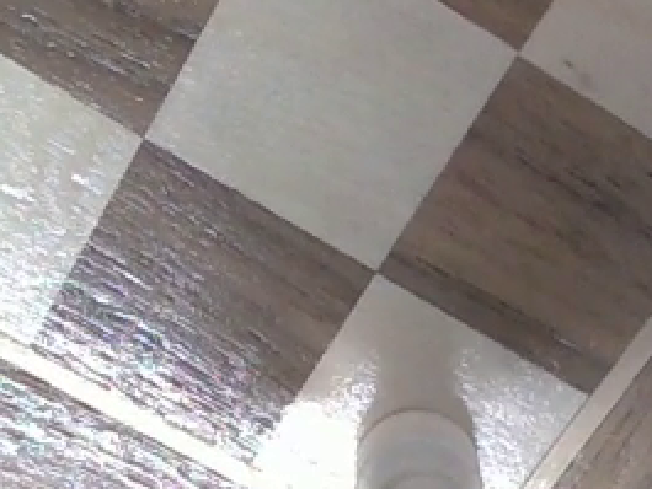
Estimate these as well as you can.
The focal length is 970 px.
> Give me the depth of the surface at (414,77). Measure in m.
Roughly 0.105 m from the viewpoint.
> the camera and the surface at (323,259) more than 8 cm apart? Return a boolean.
true
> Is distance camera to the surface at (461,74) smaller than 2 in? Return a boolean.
false
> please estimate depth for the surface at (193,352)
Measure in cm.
Roughly 11.7 cm.
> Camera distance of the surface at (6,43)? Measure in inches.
Its depth is about 4.2 in.
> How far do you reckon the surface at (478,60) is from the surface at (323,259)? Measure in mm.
Around 29 mm.
